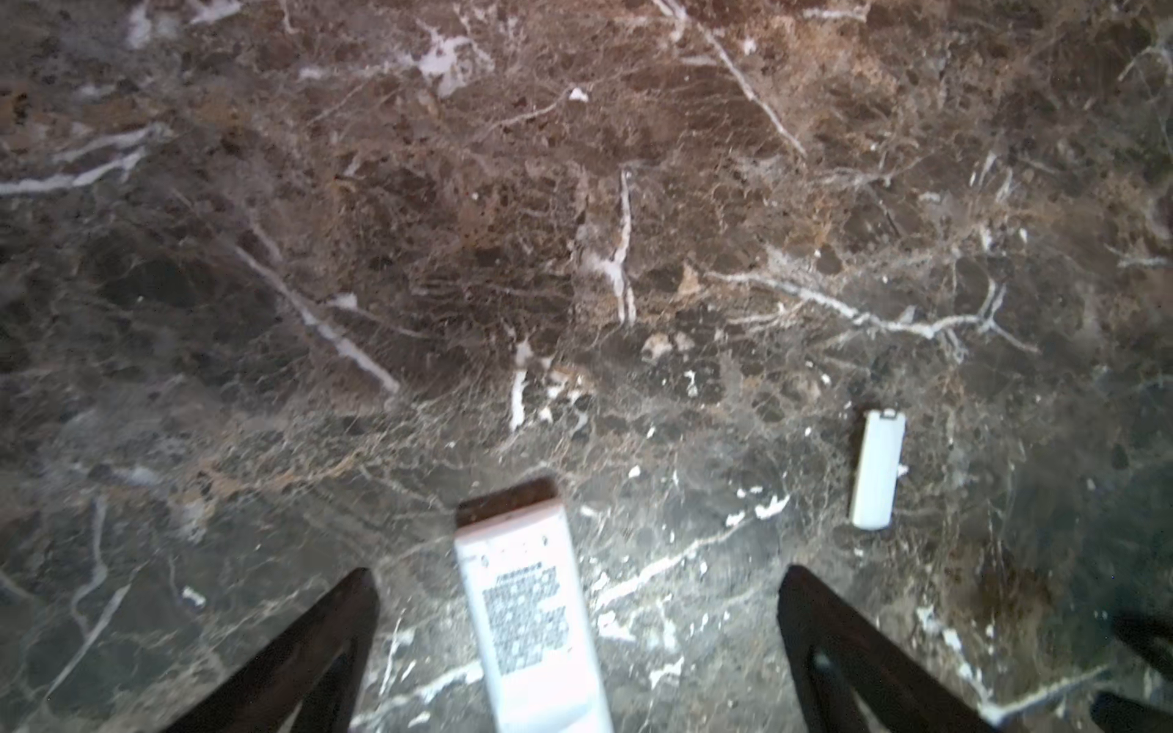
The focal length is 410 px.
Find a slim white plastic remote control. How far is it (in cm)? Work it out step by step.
Pixel: (515, 551)
Endpoints: (477, 639), (587, 614)
Span in the image = sqrt((587 - 477)**2 + (639 - 614)**2) = 113 px
Real span ~ 4.8 cm
Distance from the camera = focal length * real span / span in the image = 410 * 4.8 / 113 = 17.4 cm
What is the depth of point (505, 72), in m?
0.20
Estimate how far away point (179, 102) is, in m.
0.17
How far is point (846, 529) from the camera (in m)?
0.23
